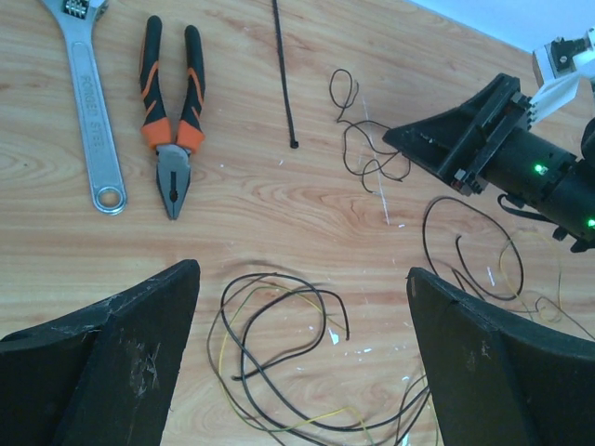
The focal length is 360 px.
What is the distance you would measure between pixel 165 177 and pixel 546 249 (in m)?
0.55

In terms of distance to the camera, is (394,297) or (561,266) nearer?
(394,297)

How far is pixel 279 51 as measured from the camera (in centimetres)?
42.1

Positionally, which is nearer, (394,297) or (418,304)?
(418,304)

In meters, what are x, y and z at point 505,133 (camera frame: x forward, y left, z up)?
(0.312, -0.175, 0.081)

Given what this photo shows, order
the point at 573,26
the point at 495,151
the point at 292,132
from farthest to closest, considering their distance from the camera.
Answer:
the point at 573,26
the point at 292,132
the point at 495,151

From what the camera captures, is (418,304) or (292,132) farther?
(292,132)

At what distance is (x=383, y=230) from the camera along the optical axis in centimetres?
42.8

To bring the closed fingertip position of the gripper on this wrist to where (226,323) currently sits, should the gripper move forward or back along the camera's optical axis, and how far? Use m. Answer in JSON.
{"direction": "forward", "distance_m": 0.174}

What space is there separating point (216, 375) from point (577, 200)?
0.34 metres

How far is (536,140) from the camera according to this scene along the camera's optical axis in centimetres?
31.7

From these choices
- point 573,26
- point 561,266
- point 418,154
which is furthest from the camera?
point 573,26

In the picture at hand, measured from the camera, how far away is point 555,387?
0.198 feet

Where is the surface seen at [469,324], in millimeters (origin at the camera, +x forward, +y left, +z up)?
(92, -42, -25)

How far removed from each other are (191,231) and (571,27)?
0.73m

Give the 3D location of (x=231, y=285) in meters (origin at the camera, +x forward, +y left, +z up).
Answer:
(0.340, 0.067, -0.056)

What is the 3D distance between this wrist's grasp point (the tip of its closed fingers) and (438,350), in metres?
0.06

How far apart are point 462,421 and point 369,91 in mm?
439

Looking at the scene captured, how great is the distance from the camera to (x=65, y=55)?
32.3cm

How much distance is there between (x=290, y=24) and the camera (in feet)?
1.44

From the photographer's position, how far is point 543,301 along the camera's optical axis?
0.52 metres

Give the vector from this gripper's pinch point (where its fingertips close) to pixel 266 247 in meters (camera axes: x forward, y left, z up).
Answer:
(0.213, 0.036, -0.003)

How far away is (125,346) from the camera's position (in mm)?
90

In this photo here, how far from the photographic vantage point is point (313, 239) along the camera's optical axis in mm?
387

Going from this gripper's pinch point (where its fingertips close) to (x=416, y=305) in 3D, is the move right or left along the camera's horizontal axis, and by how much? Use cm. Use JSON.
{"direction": "right", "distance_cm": 4.3}

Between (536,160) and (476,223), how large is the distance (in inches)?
7.86

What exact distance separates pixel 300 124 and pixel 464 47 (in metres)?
0.35
